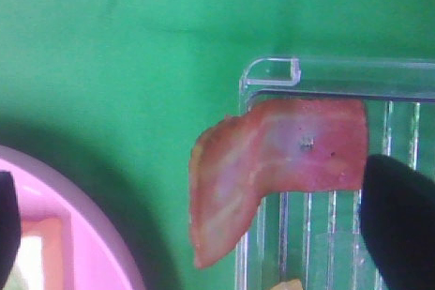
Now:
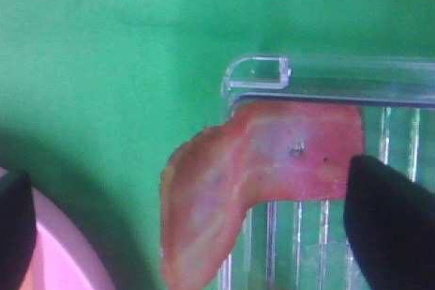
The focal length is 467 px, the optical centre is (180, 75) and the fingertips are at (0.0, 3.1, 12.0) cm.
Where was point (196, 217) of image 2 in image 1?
[219, 192]
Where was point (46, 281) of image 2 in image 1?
[75, 265]
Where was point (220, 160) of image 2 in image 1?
[240, 146]
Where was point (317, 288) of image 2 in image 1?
[325, 274]
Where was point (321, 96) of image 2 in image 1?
[329, 92]
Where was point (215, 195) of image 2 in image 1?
[235, 177]
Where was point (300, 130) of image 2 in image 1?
[309, 128]
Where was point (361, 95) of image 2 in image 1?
[366, 91]
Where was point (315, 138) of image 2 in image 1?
[323, 134]
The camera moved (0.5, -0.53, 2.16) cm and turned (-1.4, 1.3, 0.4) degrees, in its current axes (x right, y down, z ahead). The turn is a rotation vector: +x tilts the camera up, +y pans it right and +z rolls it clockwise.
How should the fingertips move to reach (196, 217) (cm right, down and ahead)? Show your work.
In image 1: (219, 192)
Lens distortion: small
Without the rotation = (219, 192) rotated by (1.4, -1.3, -0.4) degrees = (209, 180)
Parallax in y = 180 - 217 = -37 px
Pixels from centre = 180 - 75 = 105 px
Depth = (focal length * move down - pixels from centre * move ahead) / parallax = (467 * (-0.53) - 105 * 2.16) / (-37) = (-247.51 - 226.8) / (-37) = -474.31 / (-37) = 12.8 cm
Right of the camera = (x - centre x) * depth / focal length = (196 - 180) * 12.8 / 467 = 0.4 cm
Down from the camera = (y - centre y) * depth / focal length = (217 - 75) * 12.8 / 467 = 3.9 cm
Offset = (right, down, depth) - fingertips = (0.4, 3.9, 12.8) - (0.0, 3.1, 12.0) = (0.4, 0.8, 0.8) cm
Is that point where the fingertips would close? yes
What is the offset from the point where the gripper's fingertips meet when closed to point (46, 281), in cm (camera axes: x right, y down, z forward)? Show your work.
In image 1: (75, 265)
Lens distortion: small
Without the rotation = (75, 265) rotated by (1.4, -1.3, -0.4) degrees = (66, 254)
Parallax in y = 254 - 281 = -27 px
Pixels from centre = 254 - 75 = 179 px
Depth = (focal length * move down - pixels from centre * move ahead) / parallax = (467 * (-0.53) - 179 * 2.16) / (-27) = (-247.51 - 386.64) / (-27) = -634.15 / (-27) = 23.5 cm
Right of the camera ~ -6.7 cm
Down from the camera ~ 10.2 cm
Offset = (right, down, depth) - fingertips = (-6.7, 10.2, 23.5) - (0.0, 3.1, 12.0) = (-6.7, 7.1, 11.5) cm
Is that point where the fingertips would close? no
